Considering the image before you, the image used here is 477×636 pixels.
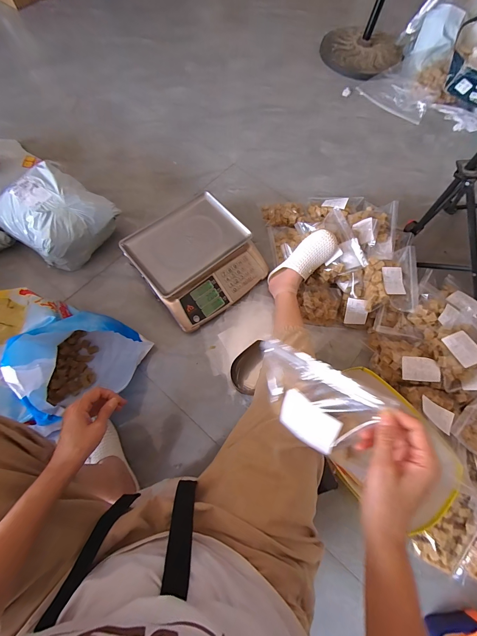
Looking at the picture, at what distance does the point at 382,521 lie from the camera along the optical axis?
280mm

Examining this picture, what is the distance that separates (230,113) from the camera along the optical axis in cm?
113.6

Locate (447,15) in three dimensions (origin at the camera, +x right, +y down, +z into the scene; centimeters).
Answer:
(88.8, -128.3, 120.1)

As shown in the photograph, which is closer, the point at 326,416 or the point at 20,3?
the point at 326,416

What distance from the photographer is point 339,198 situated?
948 mm

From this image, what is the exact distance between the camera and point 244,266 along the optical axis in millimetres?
861

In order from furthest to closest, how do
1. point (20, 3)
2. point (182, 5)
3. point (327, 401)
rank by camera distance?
point (182, 5) > point (20, 3) > point (327, 401)

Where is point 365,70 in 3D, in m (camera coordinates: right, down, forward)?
(0.565, -1.099, 1.257)

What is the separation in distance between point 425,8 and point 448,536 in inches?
76.09

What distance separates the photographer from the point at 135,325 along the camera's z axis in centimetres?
83.1

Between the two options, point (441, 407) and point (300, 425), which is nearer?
point (300, 425)

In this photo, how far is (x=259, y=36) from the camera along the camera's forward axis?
57.16 inches

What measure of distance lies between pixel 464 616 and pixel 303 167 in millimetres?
1327

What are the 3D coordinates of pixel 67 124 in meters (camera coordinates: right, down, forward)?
(-0.660, -0.747, 1.092)

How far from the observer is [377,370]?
2.536 feet

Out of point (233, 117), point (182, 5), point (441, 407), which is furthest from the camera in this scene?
point (182, 5)

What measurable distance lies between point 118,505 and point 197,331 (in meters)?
0.466

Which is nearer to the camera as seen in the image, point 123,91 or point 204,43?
point 123,91

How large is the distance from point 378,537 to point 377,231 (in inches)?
29.69

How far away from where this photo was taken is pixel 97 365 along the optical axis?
798 mm

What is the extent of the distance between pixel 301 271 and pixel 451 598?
0.829 m

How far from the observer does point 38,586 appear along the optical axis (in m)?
0.356

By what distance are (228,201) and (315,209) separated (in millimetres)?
306
